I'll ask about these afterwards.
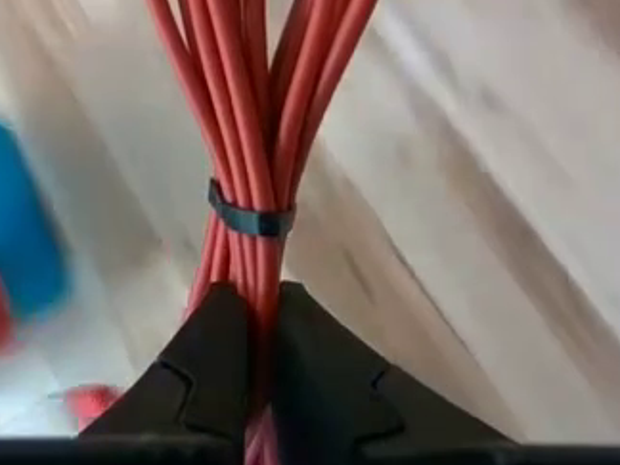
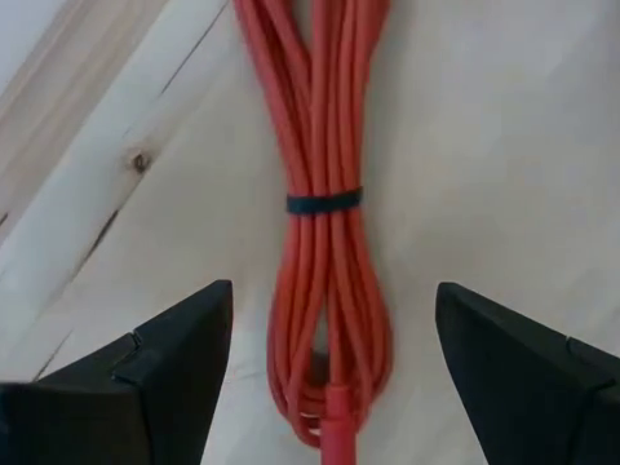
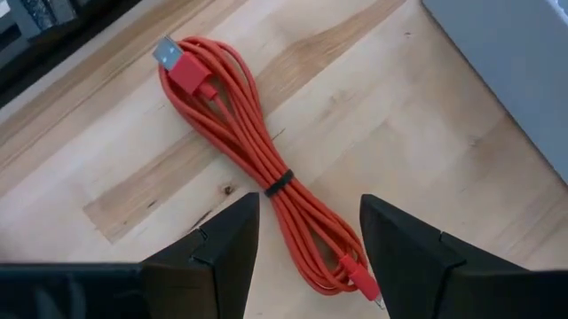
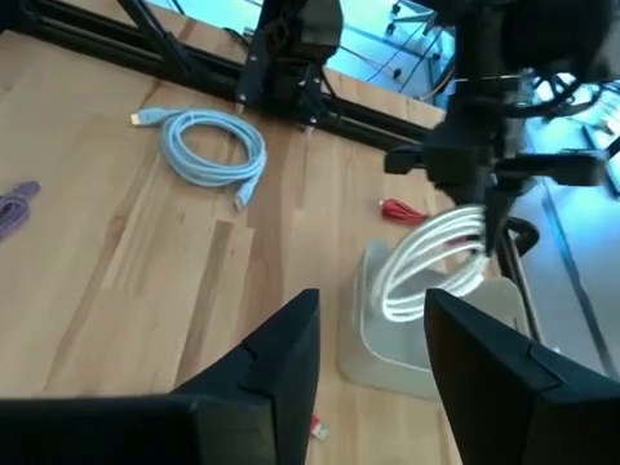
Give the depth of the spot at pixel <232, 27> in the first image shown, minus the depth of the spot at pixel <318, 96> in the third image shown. -3.1 in
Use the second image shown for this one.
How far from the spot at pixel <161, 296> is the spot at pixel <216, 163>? approximately 1.7 in
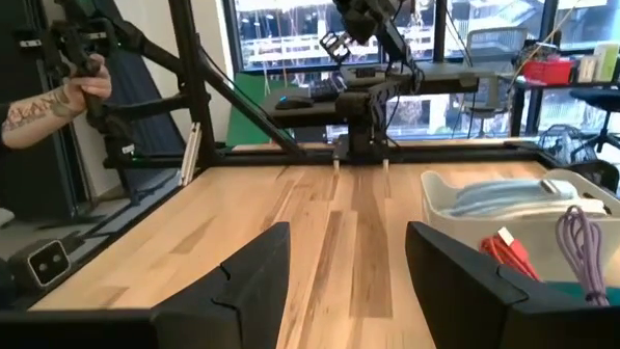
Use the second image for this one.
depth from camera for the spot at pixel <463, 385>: approximately 3.7 in
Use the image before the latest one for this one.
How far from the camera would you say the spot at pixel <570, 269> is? approximately 81.6 in
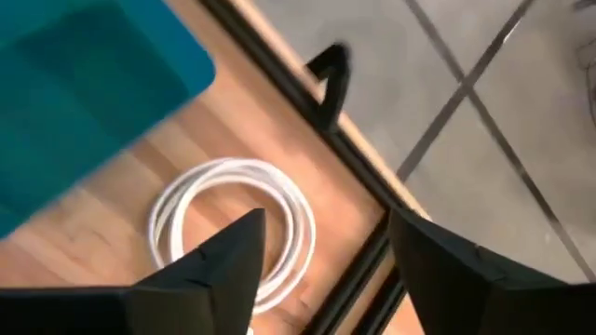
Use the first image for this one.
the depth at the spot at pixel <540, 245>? approximately 9.7 in
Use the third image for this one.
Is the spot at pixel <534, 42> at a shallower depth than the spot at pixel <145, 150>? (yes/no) yes
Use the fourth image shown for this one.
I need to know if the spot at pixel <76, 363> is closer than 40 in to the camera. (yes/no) yes
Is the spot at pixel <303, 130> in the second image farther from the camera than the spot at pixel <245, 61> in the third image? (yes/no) no
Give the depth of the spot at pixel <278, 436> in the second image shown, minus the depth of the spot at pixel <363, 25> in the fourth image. -110.3 in
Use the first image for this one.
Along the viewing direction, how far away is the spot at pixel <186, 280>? approximately 11.3 in
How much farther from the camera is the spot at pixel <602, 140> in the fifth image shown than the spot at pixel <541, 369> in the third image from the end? 111.3 in
